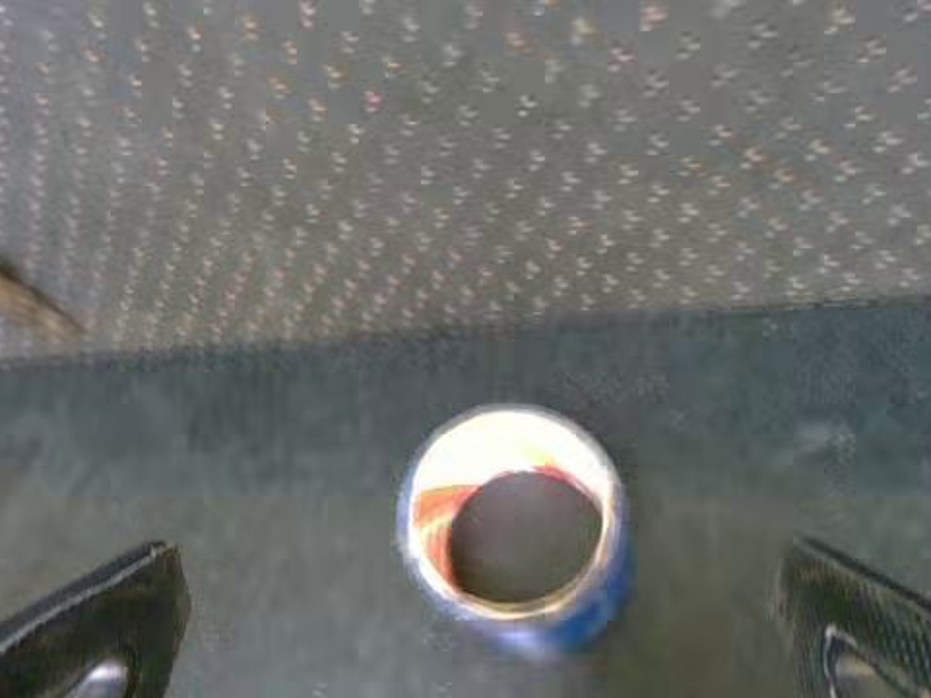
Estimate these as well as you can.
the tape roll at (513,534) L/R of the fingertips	right
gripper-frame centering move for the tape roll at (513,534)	0.5 inches to the right and 5.9 inches down
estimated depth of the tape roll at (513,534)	12.1 inches
